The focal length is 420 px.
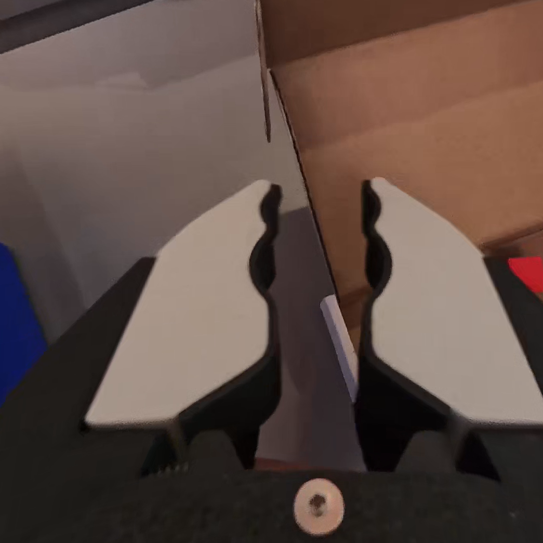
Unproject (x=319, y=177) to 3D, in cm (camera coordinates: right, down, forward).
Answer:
(2.1, -4.0, 17.2)

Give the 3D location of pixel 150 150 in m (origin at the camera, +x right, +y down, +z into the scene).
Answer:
(-0.073, -0.076, 0.264)

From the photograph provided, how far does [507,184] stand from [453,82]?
0.184 feet

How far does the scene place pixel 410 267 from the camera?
0.087m

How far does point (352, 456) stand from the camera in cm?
23.2

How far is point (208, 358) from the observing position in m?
0.075

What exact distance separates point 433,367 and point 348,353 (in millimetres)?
124

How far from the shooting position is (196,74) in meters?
0.271

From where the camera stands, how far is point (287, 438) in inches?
9.27

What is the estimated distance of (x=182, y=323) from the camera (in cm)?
8.2

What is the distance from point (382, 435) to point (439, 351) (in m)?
0.167

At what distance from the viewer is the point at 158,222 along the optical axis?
0.844 feet

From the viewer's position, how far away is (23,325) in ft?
0.759

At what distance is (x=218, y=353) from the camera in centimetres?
7.6

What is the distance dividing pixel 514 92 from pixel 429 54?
0.149ft

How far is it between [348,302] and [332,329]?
0.054ft

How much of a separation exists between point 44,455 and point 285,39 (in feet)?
0.434

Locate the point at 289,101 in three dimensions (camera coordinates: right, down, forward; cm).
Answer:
(0.8, -6.8, 16.0)
